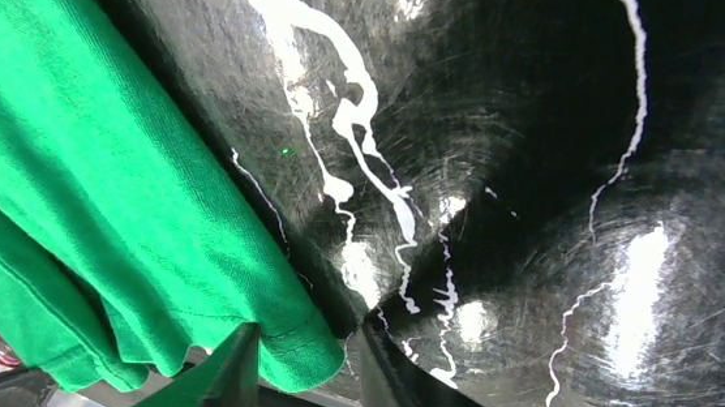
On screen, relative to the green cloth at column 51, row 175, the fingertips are lower.
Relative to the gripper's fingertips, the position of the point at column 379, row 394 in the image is lower.
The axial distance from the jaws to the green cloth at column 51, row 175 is 4.4 centimeters.
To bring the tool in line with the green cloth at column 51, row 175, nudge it left.
